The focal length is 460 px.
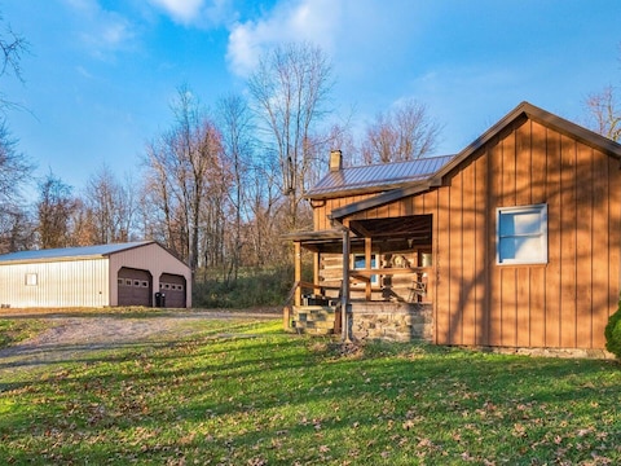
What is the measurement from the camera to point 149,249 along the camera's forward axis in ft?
80.9

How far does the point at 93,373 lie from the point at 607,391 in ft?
27.4

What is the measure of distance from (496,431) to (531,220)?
541cm

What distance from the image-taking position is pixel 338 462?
429 cm

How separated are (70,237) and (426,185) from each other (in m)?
37.3

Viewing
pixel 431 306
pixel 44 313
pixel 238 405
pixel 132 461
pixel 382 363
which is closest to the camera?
pixel 132 461

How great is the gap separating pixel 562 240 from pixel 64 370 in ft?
32.2

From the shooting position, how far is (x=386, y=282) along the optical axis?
14640mm

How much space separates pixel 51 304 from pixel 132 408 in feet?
65.3

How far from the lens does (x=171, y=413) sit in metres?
6.22

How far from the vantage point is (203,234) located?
36157mm

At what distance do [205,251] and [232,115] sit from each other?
10861mm

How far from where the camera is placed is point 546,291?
864cm

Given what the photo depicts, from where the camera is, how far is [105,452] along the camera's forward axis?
16.5ft

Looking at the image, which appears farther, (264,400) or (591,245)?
(591,245)

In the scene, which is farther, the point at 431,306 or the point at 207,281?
the point at 207,281

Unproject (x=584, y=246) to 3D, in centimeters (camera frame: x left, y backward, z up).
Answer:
(-505, -849, -25)

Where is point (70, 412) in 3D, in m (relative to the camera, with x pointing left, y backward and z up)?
(3.37, -6.46, -2.51)

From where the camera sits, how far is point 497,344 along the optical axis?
8922 millimetres

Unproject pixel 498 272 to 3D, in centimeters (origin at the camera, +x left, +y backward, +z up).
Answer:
(-368, -899, -77)

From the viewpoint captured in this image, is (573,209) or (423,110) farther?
(423,110)

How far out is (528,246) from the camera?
29.4ft

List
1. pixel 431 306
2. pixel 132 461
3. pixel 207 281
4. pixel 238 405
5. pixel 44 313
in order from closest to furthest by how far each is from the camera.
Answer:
pixel 132 461
pixel 238 405
pixel 431 306
pixel 44 313
pixel 207 281
